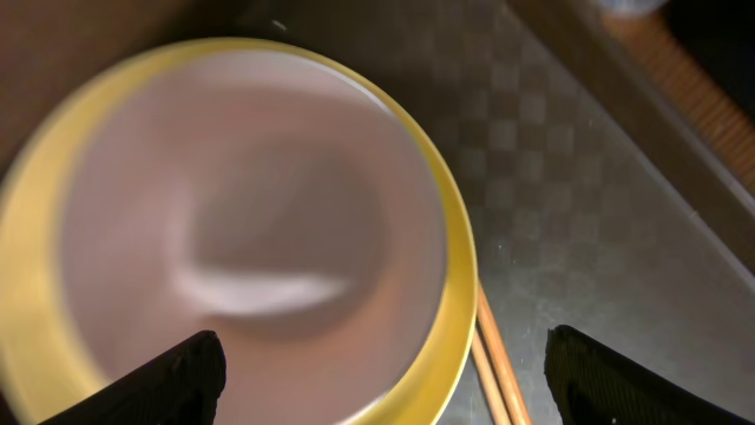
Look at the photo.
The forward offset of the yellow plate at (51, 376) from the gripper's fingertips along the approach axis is 3.4cm.
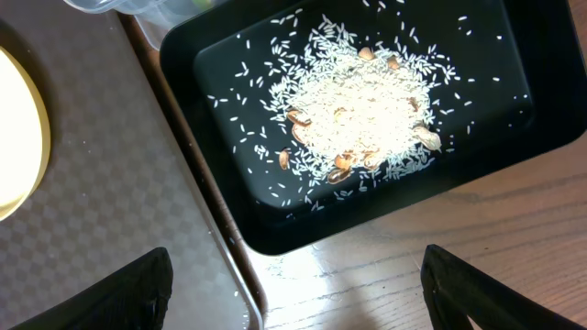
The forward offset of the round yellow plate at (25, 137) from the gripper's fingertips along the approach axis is 17.9cm.
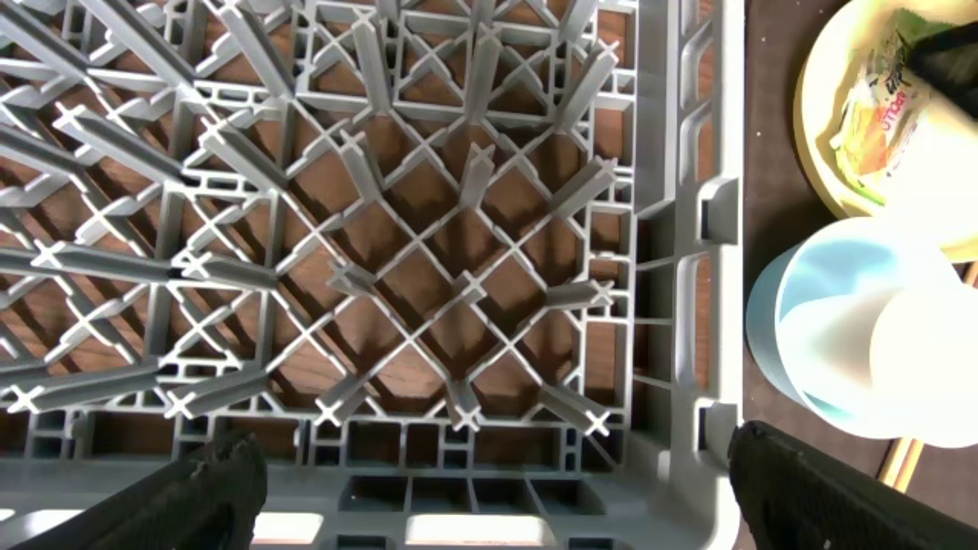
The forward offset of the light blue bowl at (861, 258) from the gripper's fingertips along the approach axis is 19.9cm.
